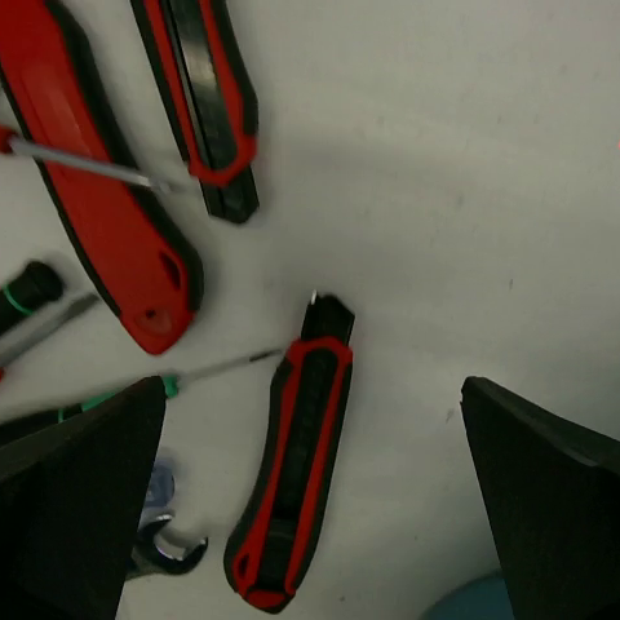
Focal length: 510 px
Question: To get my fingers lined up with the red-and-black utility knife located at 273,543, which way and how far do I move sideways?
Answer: 1.8 centimetres left

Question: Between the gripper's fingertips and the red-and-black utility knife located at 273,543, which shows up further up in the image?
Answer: the gripper's fingertips

